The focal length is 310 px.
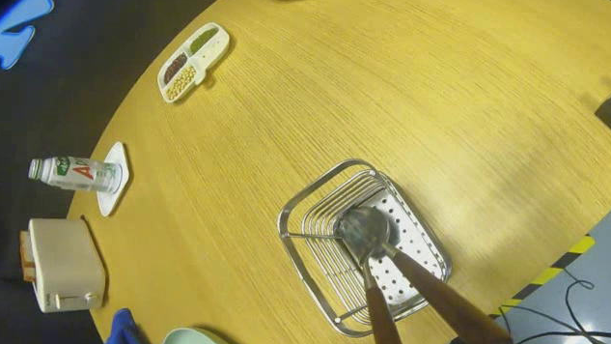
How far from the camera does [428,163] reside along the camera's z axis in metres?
0.249

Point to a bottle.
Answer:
(75, 172)

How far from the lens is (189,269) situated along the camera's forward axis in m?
0.376

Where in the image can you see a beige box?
[64,264]

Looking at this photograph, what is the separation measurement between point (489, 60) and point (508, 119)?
77mm

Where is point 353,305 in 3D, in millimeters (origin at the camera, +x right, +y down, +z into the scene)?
(39, 131, 243)

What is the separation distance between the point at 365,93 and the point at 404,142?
7.7cm

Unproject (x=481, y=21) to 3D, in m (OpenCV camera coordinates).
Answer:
(0.167, -0.203, 0.259)

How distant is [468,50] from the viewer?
0.258m

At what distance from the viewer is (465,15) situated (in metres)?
0.270

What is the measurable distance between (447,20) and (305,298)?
36.9 centimetres

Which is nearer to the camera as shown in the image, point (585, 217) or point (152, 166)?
point (585, 217)

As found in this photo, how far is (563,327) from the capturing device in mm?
624

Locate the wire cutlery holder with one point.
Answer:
(408,240)

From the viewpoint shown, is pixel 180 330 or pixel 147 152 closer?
pixel 180 330

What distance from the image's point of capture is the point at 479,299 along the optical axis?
0.195 m

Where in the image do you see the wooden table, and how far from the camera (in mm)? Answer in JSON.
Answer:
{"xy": [425, 73], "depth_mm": 274}

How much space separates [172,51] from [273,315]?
631 mm

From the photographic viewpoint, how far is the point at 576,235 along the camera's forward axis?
0.546 feet

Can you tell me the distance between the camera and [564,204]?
17.9 centimetres

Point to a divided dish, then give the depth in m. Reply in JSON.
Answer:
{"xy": [193, 61], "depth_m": 0.482}

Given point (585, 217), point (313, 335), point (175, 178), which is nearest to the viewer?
point (585, 217)
